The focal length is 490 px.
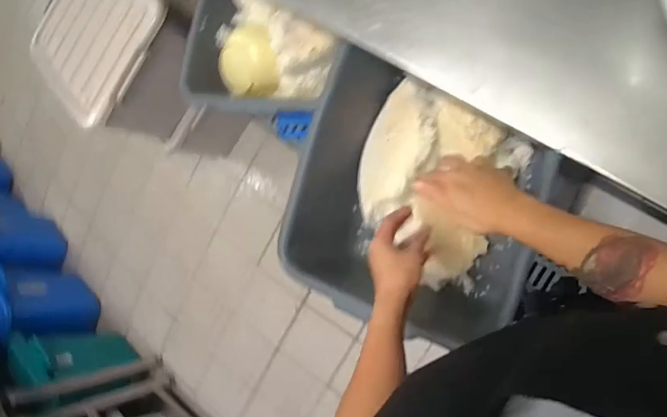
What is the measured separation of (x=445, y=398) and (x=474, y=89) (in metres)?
0.400

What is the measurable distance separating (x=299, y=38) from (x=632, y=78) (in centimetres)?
56.5

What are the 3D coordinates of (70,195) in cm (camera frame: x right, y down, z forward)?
(-138.5, -0.8, 229.0)

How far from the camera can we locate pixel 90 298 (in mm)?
2074

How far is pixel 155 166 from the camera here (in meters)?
1.968

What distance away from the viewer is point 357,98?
0.793 m

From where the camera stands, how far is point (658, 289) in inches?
13.08

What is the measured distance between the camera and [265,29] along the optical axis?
90.3 cm

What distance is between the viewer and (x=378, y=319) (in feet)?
1.797

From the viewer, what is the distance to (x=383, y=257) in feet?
1.972

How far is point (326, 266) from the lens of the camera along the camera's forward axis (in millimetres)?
817

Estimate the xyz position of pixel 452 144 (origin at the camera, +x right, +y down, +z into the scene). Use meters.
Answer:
(0.191, -0.103, 0.771)

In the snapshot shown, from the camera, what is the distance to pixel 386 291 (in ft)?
1.862

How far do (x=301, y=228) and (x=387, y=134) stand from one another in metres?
0.213

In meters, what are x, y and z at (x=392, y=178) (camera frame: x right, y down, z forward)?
(0.096, -0.049, 0.784)
